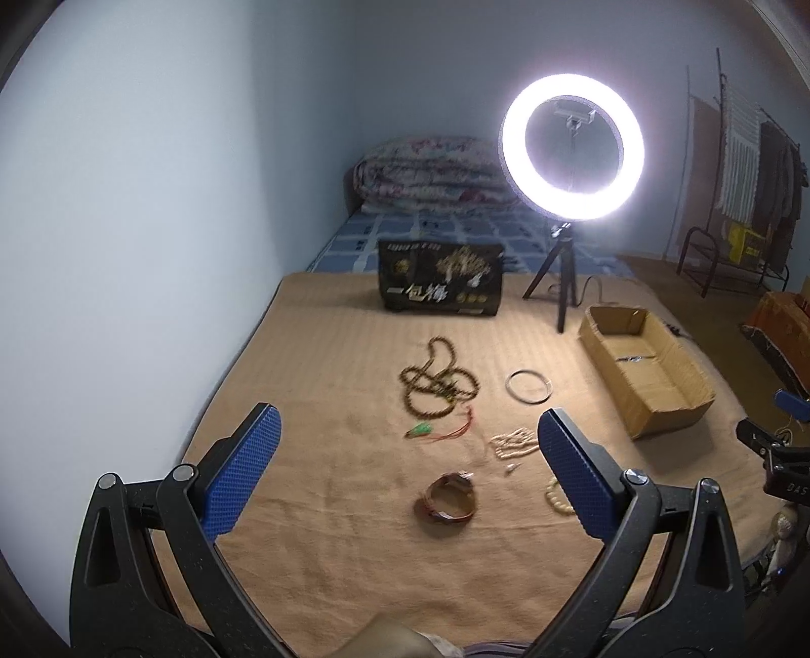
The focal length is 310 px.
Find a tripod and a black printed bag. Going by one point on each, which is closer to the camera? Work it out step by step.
Tripod: at (572, 147), depth ≈ 41.3 cm
Black printed bag: at (441, 277), depth ≈ 57.4 cm
Comparison: 41.3 < 57.4
Answer: tripod
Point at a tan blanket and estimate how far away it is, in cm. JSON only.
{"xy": [323, 531], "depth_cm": 26.8}
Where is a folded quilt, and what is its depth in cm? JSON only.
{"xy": [430, 171], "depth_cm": 116.1}
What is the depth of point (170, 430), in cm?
32.4
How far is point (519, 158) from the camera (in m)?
0.45
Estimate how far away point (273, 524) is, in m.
0.27
